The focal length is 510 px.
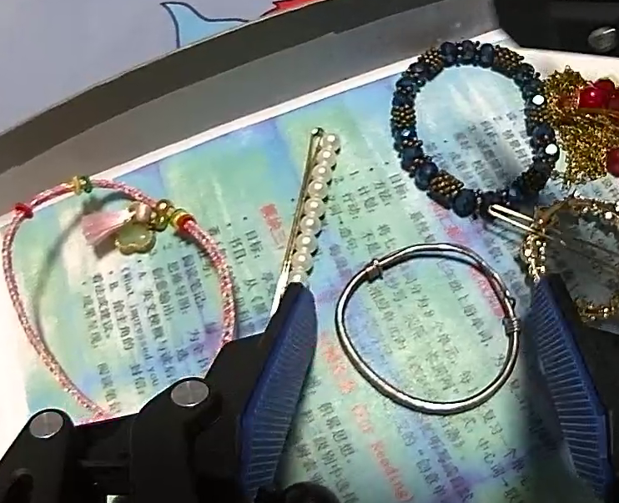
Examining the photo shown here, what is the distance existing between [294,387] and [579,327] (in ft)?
0.194

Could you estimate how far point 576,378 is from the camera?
8.0 centimetres

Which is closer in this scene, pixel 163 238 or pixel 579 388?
pixel 579 388

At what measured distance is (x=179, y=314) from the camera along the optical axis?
0.462ft

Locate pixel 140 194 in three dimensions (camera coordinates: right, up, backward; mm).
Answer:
(-53, 16, -153)

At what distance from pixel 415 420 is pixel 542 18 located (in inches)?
4.09

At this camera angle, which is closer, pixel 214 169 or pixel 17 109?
pixel 214 169

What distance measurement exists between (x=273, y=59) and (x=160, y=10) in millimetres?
79

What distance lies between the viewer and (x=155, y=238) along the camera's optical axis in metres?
0.150

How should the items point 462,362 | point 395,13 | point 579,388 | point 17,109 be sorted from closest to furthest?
point 579,388 → point 462,362 → point 395,13 → point 17,109

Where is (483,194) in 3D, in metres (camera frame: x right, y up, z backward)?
(0.050, 0.016, -0.142)

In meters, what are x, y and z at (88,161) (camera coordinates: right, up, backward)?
(-0.071, 0.025, -0.151)

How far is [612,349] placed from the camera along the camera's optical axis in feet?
0.269

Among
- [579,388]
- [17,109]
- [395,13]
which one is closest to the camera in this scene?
[579,388]

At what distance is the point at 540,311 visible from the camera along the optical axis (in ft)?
0.357

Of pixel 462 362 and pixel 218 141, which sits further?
pixel 218 141

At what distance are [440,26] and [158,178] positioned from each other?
0.105 meters

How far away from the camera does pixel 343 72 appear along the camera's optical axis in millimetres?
160

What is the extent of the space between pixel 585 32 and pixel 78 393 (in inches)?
6.23

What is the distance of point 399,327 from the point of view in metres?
0.133

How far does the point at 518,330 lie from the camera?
0.127 m

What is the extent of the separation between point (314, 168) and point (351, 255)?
0.028m

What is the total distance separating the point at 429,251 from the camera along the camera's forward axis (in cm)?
14.0
